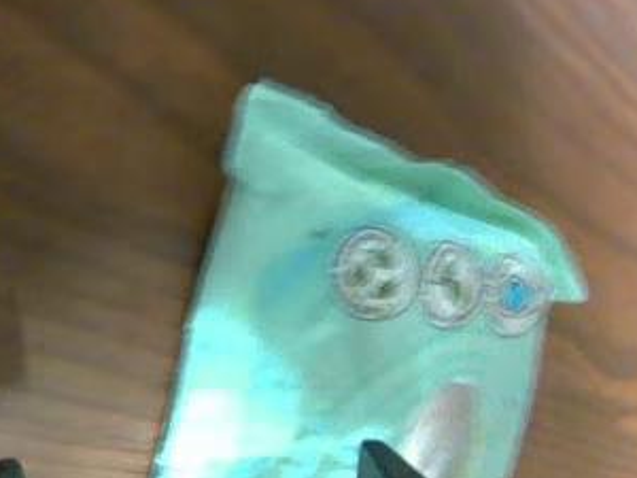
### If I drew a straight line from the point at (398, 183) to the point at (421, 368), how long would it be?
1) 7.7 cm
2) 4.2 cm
2

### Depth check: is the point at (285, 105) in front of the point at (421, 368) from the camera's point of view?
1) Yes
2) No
1

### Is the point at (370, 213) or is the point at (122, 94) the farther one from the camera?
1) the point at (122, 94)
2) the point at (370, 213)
2

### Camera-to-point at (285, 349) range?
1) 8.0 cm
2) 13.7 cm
2

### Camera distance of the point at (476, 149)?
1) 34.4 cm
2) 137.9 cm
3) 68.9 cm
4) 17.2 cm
4

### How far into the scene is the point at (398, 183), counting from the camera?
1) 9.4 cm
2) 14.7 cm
2

